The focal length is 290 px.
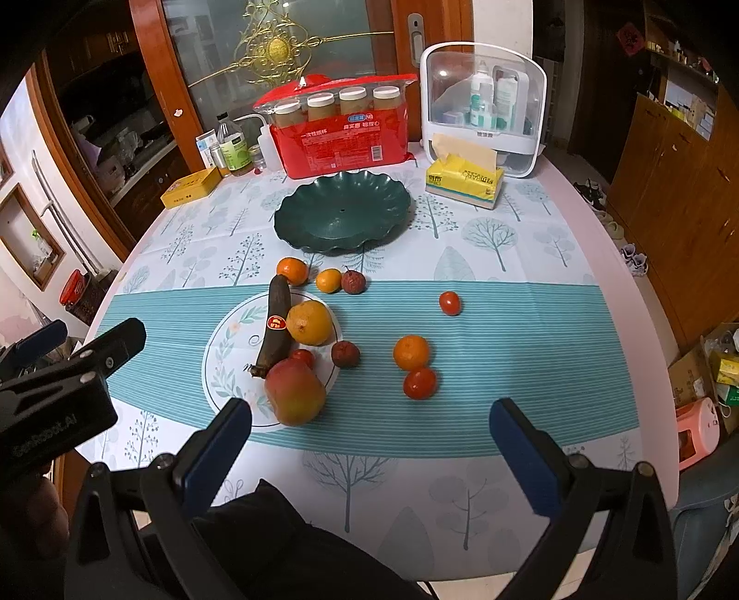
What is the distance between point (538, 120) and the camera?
1.271 feet

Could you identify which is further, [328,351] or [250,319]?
[250,319]

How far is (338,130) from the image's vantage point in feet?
1.59

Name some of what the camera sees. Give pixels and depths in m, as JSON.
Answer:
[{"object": "dark overripe banana", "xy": [276, 319], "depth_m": 0.333}, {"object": "red-yellow apple", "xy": [294, 393], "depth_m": 0.255}, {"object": "empty dark green scalloped plate", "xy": [342, 213], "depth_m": 0.481}, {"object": "yellow pear", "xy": [310, 322], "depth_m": 0.312}]

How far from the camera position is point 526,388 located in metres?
0.28

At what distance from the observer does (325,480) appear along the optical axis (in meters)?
0.25

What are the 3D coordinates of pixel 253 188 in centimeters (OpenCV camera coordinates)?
(-29.1, -32.2, 60.6)

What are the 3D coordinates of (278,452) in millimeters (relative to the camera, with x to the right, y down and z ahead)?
(-102, 149, 274)

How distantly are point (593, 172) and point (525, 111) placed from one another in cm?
268.5

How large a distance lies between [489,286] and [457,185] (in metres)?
0.22

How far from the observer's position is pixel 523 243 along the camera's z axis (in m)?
0.41

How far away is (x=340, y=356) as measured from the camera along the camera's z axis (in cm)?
30.6

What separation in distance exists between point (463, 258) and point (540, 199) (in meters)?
0.28

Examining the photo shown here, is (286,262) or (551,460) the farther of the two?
(286,262)

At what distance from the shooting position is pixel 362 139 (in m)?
0.51

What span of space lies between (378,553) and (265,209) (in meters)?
0.61

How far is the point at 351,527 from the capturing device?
0.22m

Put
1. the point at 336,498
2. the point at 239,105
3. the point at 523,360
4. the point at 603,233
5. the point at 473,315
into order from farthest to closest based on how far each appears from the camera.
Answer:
the point at 239,105 → the point at 603,233 → the point at 473,315 → the point at 523,360 → the point at 336,498
